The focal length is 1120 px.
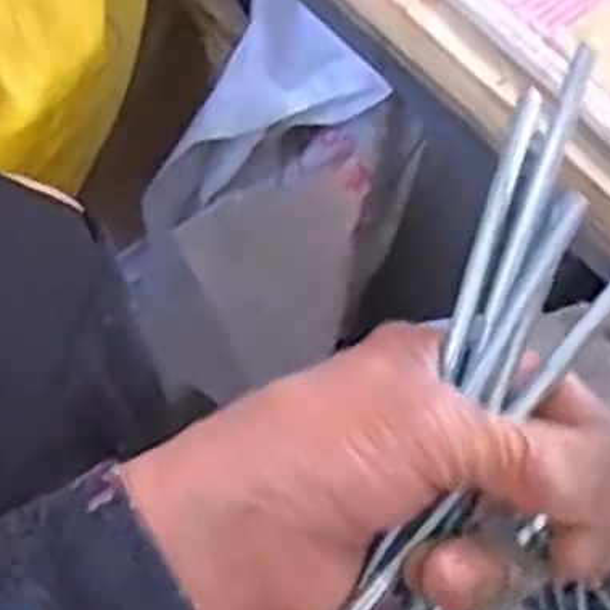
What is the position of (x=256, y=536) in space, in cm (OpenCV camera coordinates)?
(-1.3, 5.9, 28.9)

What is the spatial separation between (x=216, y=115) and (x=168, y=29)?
51 mm

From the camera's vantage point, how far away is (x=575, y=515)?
281 mm

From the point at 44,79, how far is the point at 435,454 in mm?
272

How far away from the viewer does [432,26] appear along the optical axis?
1.256 ft

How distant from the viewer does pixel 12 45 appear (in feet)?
1.553

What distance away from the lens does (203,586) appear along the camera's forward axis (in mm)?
292

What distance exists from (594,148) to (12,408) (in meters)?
0.201

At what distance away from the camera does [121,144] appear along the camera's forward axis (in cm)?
58.2

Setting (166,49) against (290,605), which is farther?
(166,49)

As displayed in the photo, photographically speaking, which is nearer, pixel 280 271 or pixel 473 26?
pixel 473 26

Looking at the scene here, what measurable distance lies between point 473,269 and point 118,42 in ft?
0.823

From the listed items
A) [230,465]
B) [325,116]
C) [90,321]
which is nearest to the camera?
[230,465]

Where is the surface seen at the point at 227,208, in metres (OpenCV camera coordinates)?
(-0.044, -0.055, 0.637)

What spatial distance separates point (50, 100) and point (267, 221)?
185 millimetres

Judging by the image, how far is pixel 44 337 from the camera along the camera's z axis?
357 millimetres

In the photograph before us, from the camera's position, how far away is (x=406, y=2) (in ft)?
1.267

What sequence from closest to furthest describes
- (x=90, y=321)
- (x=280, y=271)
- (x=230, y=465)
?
(x=230, y=465) < (x=90, y=321) < (x=280, y=271)

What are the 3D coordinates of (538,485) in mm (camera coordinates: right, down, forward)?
(57, 44, 284)

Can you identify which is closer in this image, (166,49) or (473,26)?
(473,26)

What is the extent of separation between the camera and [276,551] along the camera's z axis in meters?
0.291

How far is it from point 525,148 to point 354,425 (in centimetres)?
9.5

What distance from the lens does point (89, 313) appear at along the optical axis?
36.1 cm
